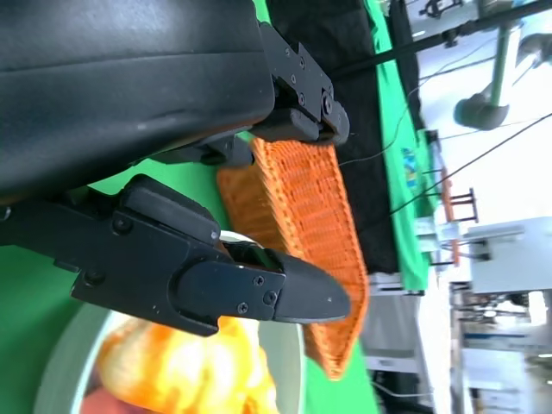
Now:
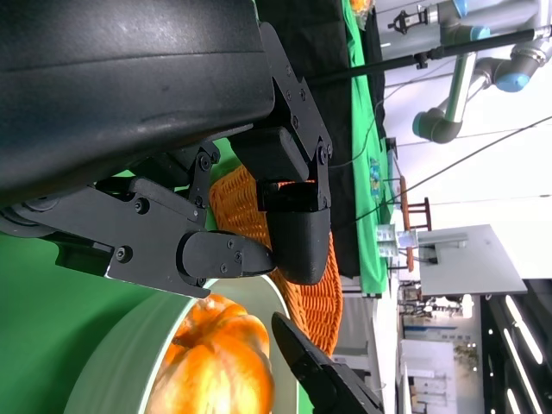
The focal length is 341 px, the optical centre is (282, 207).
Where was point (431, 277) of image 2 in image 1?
[484, 274]
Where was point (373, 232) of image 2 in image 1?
[411, 225]
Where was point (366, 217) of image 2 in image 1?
[403, 210]
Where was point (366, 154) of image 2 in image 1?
[398, 144]
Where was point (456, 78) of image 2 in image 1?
[499, 59]
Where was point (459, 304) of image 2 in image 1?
[525, 309]
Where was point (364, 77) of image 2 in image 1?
[391, 63]
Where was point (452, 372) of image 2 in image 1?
[524, 384]
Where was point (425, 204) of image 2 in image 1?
[471, 195]
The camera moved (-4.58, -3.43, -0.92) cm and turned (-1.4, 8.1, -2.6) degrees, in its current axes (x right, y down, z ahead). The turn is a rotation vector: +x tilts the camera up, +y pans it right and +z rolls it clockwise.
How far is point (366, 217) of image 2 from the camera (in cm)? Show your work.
Match in image 1: (403, 210)
Lens distortion: small
Without the rotation = (403, 210) rotated by (1.4, -8.1, 2.6) degrees = (351, 206)
Disparity in x = 351 - 366 = -15 px
Pixels from centre = 351 - 282 = 69 px
Depth = (focal length * move right - pixels from centre * move ahead) / disparity = (341 * (-4.58) - 69 * (-0.92)) / (-15) = (-1561.78 - (-63.48)) / (-15) = -1498.3 / (-15) = 99.9 cm
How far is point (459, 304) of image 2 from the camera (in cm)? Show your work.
Match in image 1: (525, 309)
Lens distortion: small
Without the rotation = (525, 309) rotated by (1.4, -8.1, 2.6) degrees = (453, 301)
Disparity in x = 453 - 459 = -6 px, too small to triangulate
Depth: about 438.9 cm
